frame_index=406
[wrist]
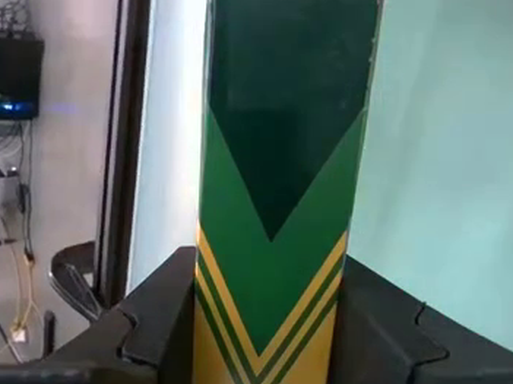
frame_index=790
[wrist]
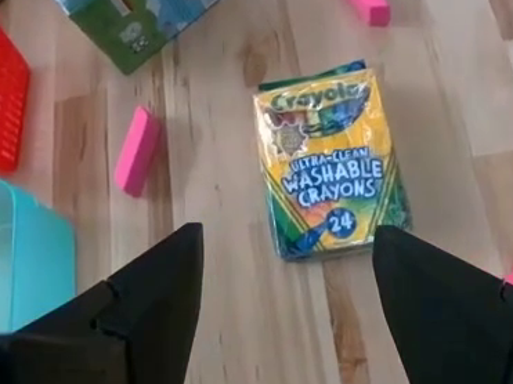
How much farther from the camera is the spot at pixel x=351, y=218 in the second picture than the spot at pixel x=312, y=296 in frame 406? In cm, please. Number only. 15.1
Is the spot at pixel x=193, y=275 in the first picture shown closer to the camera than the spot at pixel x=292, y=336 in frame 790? Yes.
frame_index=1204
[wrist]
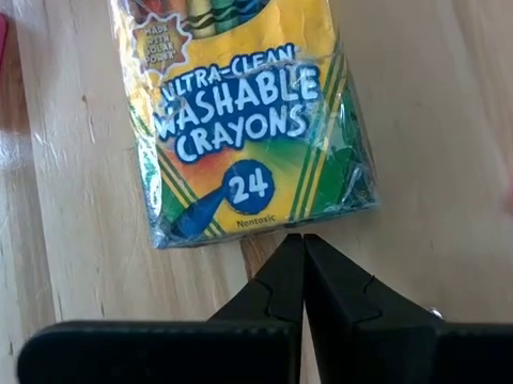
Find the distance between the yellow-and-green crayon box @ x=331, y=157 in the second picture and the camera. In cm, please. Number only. 24.4
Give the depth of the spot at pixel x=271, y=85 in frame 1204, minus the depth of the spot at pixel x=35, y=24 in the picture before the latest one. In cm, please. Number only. -25.0
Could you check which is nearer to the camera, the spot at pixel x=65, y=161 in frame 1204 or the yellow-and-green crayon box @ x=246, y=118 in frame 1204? yellow-and-green crayon box @ x=246, y=118 in frame 1204
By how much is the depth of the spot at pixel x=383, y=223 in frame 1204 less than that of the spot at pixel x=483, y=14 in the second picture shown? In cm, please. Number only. 16.1
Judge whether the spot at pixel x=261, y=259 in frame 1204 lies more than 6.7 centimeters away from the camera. Yes.
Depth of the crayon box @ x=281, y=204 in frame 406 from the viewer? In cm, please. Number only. 8.0
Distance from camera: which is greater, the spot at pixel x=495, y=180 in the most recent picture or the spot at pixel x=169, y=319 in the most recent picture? spot at pixel x=169, y=319 in the most recent picture
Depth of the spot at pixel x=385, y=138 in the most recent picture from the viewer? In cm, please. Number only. 12.1
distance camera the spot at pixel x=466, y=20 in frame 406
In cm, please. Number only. 17.2
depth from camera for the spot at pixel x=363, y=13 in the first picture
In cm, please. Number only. 7.3
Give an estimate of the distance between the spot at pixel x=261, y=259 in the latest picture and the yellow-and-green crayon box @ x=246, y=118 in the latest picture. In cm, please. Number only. 5.3
